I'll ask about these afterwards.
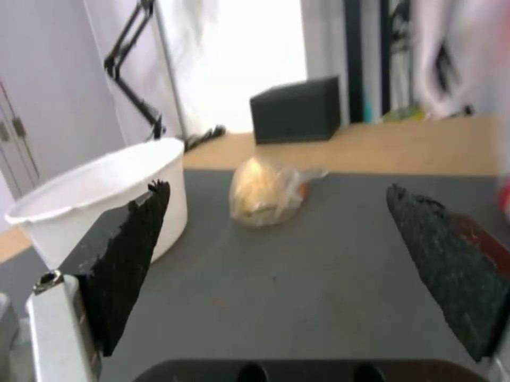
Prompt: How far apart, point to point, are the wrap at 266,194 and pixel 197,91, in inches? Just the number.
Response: 26.7

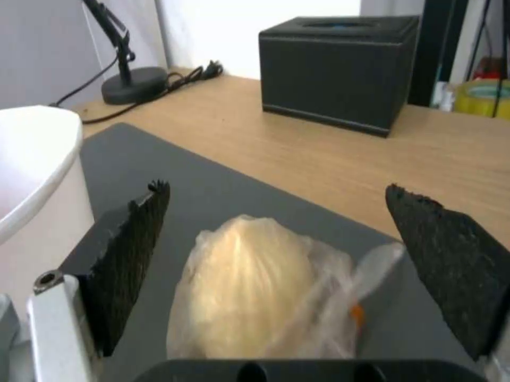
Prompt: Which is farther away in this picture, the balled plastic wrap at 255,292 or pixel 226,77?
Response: pixel 226,77

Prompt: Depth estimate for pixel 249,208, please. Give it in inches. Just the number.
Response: 11.2

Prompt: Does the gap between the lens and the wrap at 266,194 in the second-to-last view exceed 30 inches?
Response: Nope

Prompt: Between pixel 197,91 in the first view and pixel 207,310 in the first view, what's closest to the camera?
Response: pixel 207,310 in the first view

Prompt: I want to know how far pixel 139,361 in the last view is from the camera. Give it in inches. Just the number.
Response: 7.3

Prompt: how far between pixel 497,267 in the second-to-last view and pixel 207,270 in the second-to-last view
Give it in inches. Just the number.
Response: 11.0

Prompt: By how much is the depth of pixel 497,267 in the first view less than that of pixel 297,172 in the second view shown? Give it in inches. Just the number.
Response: 10.0

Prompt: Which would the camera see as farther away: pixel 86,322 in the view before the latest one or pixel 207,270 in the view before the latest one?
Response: pixel 207,270 in the view before the latest one

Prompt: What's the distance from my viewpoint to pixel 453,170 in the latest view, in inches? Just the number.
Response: 11.8

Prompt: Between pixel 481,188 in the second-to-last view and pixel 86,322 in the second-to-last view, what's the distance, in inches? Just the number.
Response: 15.3

